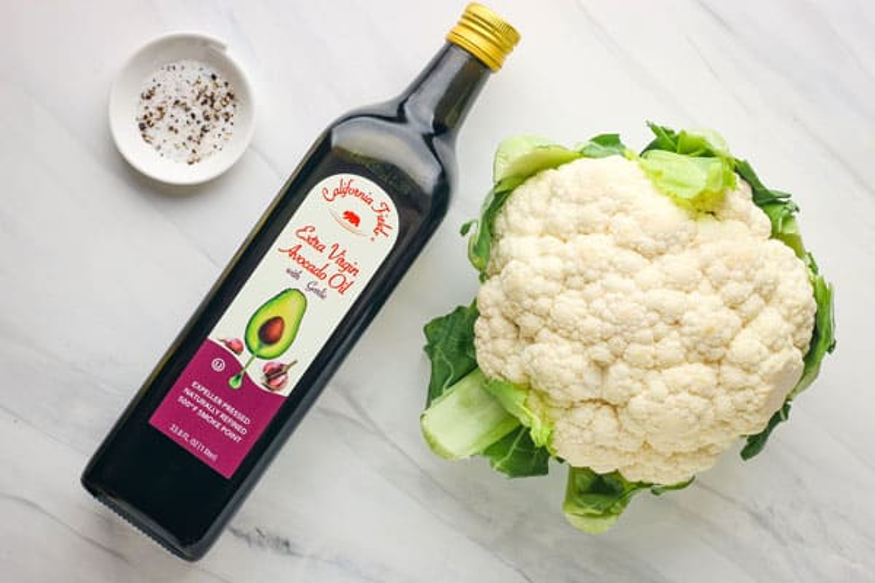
### How far would I have to move to get from the bottle label seen at x=280, y=319 to the small white bowl seen at x=131, y=98 in a straight line?
[a] 27 centimetres
[b] 14 centimetres
[c] 8 centimetres
b

### Estimate the distance between the camera and the small white bowl seen at x=131, y=98.
[a] 50 centimetres
[b] 71 centimetres
b

### What's the range from the camera to the salt and pepper in bowl seen at x=181, y=110?
[a] 72 centimetres
[b] 316 centimetres
[c] 150 centimetres
a

